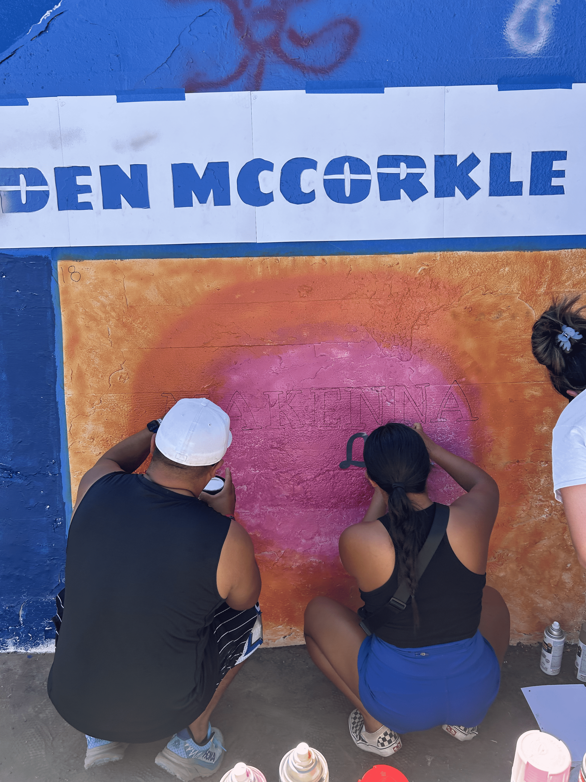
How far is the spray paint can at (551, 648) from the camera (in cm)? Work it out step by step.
Edges: (557, 621), (548, 674)
Actual size ≈ 24.7 cm
Size in the image = sqrt((557 - 548)^2 + (674 - 621)^2) = 54 px
Focal length ≈ 520 px
Distance = focal length * actual size / size in the image = 520 * 24.7 / 54 = 237.9 cm
